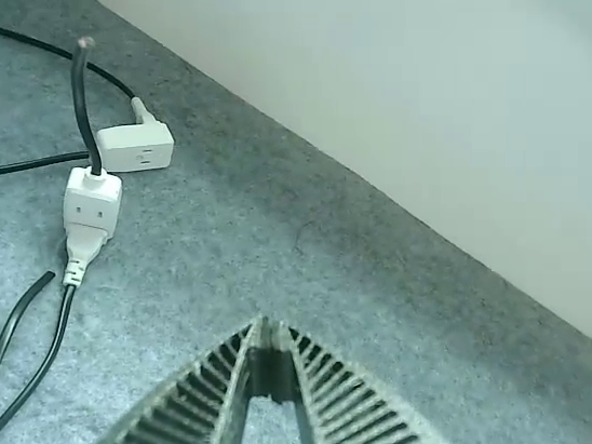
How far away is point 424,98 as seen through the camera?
0.395 metres

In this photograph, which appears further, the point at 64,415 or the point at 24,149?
the point at 24,149

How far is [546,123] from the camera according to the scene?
36.6 centimetres

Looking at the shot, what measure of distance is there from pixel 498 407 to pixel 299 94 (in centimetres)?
30.7

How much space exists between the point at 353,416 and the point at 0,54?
0.417 meters

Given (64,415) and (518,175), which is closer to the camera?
(64,415)

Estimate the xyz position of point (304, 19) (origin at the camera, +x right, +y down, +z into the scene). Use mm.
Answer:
(7, -161, 396)

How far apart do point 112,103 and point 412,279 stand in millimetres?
288

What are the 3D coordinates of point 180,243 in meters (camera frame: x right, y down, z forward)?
(-0.082, 0.015, 0.350)

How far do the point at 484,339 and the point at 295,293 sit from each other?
0.555ft

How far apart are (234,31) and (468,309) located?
1.023 ft

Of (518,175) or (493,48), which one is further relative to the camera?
(518,175)

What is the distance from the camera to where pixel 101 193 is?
300 mm

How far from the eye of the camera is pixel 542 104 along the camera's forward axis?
35.9 centimetres

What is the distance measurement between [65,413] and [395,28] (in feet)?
1.101

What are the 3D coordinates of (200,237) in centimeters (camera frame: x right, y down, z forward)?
(-7.0, 1.1, 35.9)

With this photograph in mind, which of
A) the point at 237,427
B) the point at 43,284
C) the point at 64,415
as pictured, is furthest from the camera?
the point at 43,284

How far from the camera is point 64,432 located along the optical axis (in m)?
0.255

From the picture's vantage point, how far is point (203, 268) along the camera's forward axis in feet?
1.132

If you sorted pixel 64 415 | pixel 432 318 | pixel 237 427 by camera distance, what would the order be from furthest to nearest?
pixel 432 318 → pixel 64 415 → pixel 237 427

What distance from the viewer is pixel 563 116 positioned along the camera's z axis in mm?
358

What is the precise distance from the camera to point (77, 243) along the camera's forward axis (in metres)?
0.310

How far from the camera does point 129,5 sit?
0.451 m
